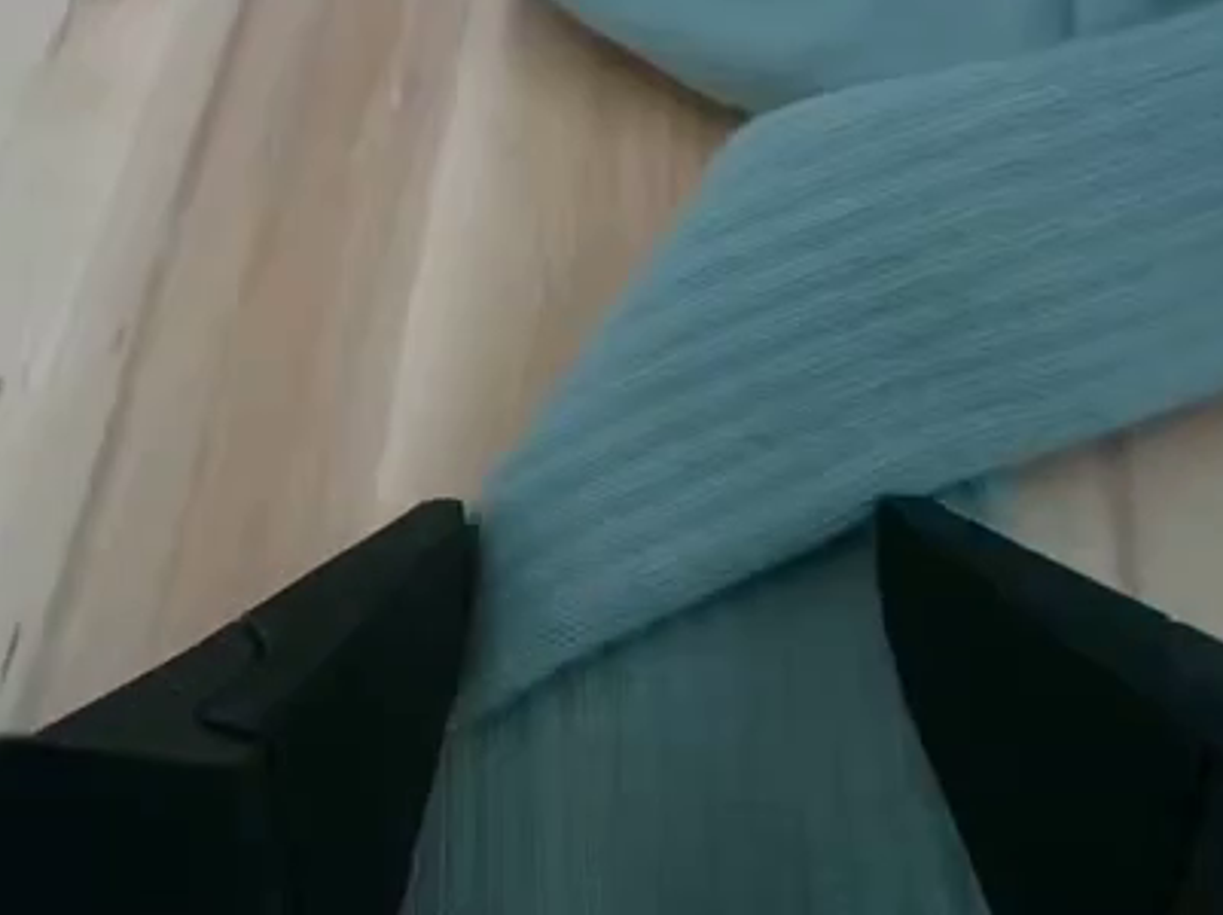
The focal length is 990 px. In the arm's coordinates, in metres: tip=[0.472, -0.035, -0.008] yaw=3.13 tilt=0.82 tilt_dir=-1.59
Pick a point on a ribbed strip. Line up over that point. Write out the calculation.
Ribbed strip: pixel (675, 577)
Spot straight below the gripper: (677, 548)
Gap right in the image: about -0.001 m
Gap up in the image: about -0.005 m
Image right, in the arm's axes = (cos(yaw), sin(yaw)) = (cos(3.13), sin(3.13)) = (-1.000, 0.012)
Image up, in the arm's axes = (-sin(yaw), cos(yaw)) = (-0.012, -1.000)
Move = gap right * image right + gap up * image up = -0.001 * (-1.000, 0.012) + (-0.005) * (-0.012, -1.000) = (0.001, 0.005) m
New position = tip + move = (0.472, -0.035) + (0.001, 0.005) = (0.473, -0.030) m
Distance to move = sqrt(0.001^2 + 0.005^2) = 0.005 m
Lined up before moving (within 0.02 m)? 0.005 < 0.02, so yes
